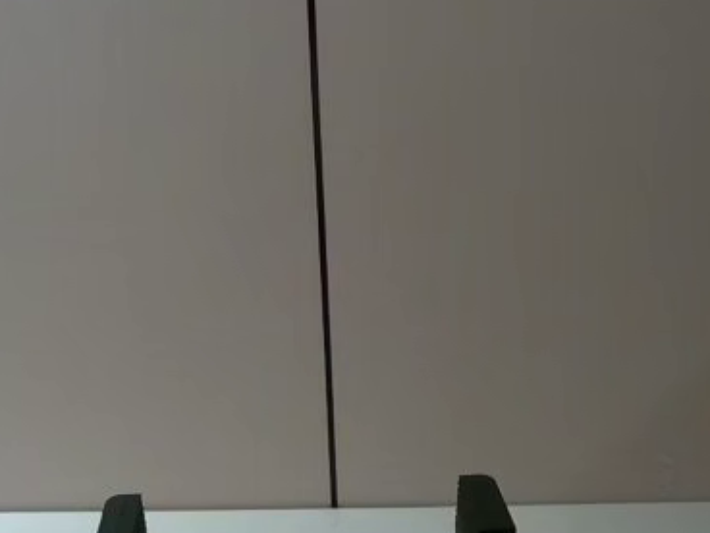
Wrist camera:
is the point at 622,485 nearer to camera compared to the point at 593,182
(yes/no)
No.

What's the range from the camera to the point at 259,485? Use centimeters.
51.8 centimetres from the camera.

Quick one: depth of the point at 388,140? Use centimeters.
The point at 388,140 sits about 43.3 centimetres away.

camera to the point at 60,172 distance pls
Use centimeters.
It's about 43.9 centimetres away.

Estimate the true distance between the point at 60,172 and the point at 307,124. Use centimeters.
About 15.0 centimetres.

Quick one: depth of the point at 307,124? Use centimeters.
43.0 centimetres from the camera.

